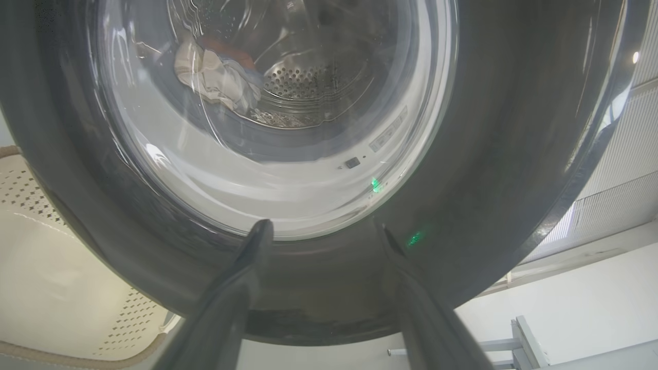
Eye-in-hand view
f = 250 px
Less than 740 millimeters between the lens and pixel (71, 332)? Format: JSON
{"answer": true}
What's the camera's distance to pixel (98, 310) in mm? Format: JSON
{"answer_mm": 398}
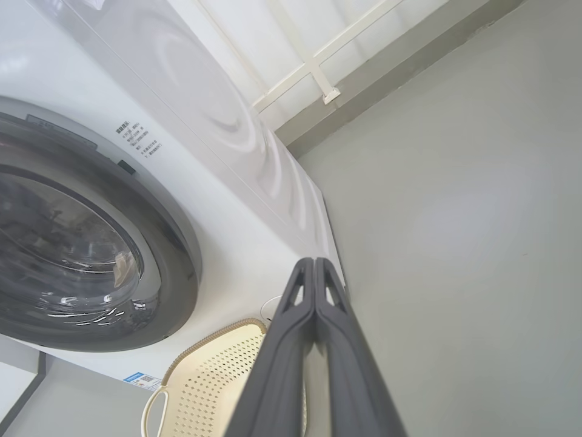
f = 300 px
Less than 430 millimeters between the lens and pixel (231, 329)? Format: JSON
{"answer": false}
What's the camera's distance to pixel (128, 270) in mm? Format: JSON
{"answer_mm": 521}
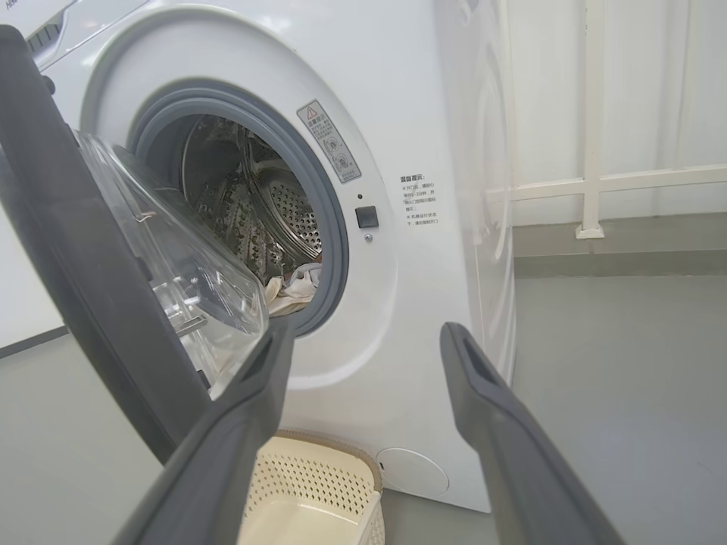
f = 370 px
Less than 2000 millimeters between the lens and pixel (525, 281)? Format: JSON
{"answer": true}
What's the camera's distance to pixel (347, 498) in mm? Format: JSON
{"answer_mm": 566}
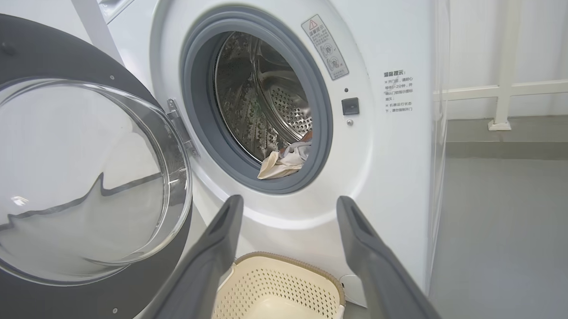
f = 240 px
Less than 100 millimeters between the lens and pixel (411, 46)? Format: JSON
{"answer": false}
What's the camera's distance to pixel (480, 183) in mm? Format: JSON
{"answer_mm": 820}
